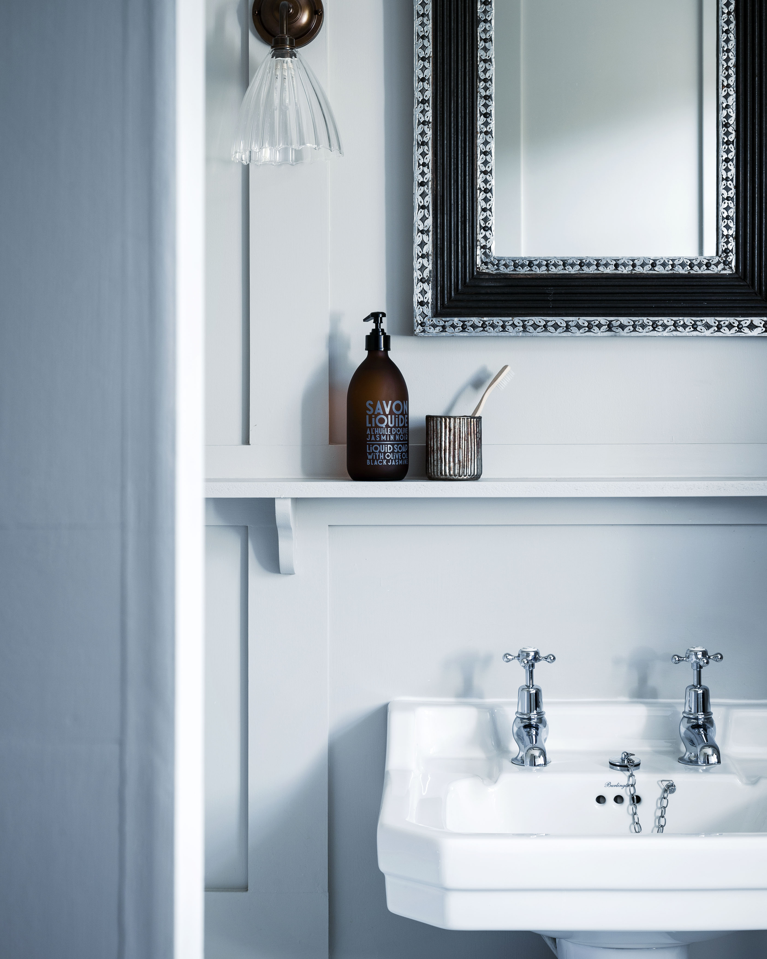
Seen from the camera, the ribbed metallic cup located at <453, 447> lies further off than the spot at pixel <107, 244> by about 0.674 metres.
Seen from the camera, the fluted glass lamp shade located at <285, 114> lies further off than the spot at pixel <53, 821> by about 0.657 metres.
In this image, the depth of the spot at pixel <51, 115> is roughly 0.669 metres.
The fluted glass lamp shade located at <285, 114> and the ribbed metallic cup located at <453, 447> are 0.505 metres apart.
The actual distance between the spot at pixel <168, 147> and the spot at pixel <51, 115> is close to 0.081 metres.
